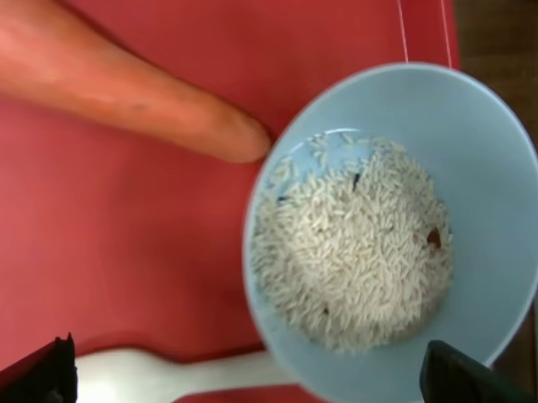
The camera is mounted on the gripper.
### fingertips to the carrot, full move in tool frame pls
Left 2.6 in, then up 2.7 in, then forward 2.0 in.

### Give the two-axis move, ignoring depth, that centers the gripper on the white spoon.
Left 1.8 in, then down 2.0 in.

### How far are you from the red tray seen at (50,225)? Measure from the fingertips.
Approx. 3.8 in.

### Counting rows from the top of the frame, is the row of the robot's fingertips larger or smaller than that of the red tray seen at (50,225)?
Larger.

